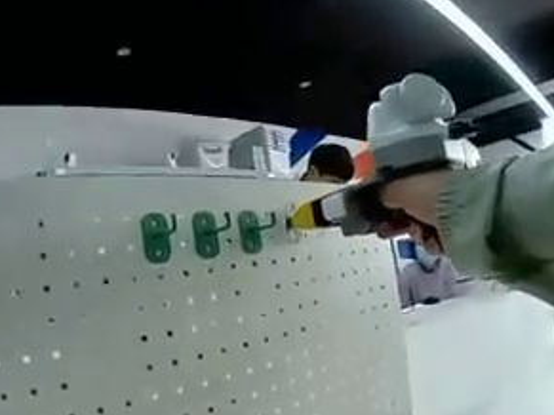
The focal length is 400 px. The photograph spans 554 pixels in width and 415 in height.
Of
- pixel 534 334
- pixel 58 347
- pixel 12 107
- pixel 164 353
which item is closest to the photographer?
pixel 58 347

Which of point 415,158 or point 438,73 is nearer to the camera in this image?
point 415,158

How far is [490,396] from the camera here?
565 millimetres

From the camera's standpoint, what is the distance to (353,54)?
3261 mm

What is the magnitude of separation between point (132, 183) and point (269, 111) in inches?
138.85

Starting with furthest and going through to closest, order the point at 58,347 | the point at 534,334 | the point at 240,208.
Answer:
the point at 534,334, the point at 240,208, the point at 58,347

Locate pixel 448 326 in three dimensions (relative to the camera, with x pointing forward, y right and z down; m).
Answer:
(1.304, 0.614, 0.413)

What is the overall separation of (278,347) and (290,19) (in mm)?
2776

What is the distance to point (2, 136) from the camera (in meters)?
2.332

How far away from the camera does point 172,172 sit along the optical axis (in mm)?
2529

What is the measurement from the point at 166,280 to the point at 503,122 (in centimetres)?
575.8

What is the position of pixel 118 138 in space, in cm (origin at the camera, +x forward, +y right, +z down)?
(288.5, -119.6, -55.3)

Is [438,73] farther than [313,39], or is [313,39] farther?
[438,73]

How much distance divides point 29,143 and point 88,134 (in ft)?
1.515

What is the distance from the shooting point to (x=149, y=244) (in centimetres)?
33.6

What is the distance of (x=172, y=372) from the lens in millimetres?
319

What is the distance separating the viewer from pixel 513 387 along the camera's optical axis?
57.5cm

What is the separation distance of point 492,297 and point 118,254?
192.1 centimetres

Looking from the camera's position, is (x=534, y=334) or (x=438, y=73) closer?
(x=534, y=334)

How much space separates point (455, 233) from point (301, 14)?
2813 millimetres

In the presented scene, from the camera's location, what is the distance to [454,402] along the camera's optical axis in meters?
0.587

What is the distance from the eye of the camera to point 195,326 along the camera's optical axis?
1.133 feet

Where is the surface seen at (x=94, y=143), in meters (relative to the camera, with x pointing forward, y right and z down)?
(2.754, -1.345, -0.502)
